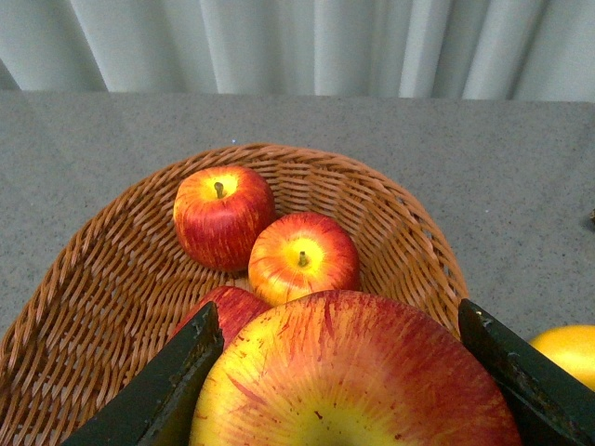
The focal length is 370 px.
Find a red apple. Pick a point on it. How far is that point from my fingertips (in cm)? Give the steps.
Where the fingertips would meet: pixel (329, 306), depth ≈ 10.2 cm
Red apple: pixel (304, 255), depth ≈ 20.8 cm
Ahead = object depth − fingertip depth = 20.8 − 10.2 = 10.6 cm
Right of the fingertips ≈ -0.5 cm
Down from the fingertips ≈ -0.7 cm
Total distance = √(ahead² + right² + down²) = √(10.6² + (-0.5)² + (-0.7)²) = 10.6 cm
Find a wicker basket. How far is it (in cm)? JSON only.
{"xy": [114, 293], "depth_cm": 24.6}
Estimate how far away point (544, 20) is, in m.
0.416
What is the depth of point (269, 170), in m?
0.292
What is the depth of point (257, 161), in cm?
29.1
